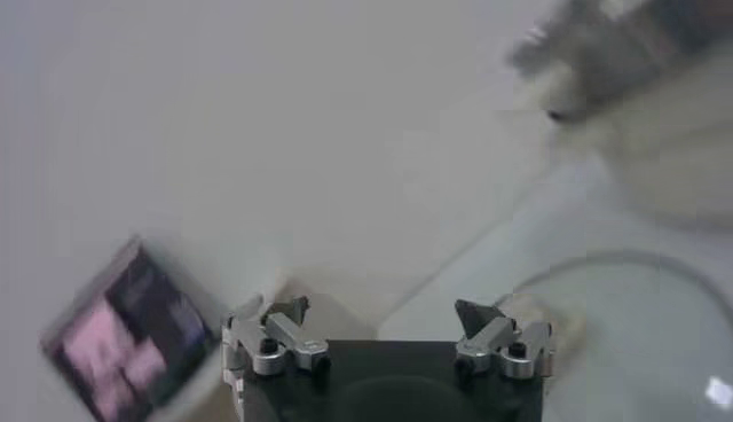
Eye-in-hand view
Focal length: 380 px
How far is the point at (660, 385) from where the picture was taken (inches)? It's roughly 10.5 inches from the lens.
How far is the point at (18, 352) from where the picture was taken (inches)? It's roughly 32.8 inches from the lens.
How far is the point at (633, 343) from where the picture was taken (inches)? It's roughly 11.9 inches from the lens.
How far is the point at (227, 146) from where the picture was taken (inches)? It's roughly 27.4 inches from the lens.
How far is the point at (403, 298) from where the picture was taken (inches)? It's roughly 28.8 inches from the lens.
